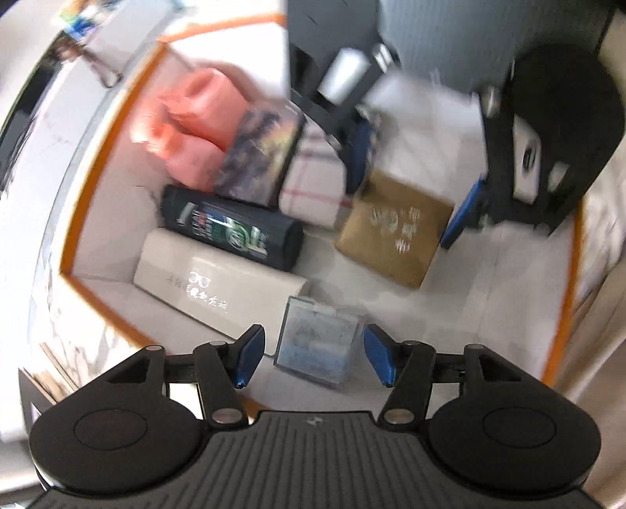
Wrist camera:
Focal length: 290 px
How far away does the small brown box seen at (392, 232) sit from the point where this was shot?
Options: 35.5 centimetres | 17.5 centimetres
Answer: 17.5 centimetres
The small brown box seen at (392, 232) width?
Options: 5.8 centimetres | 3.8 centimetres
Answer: 5.8 centimetres
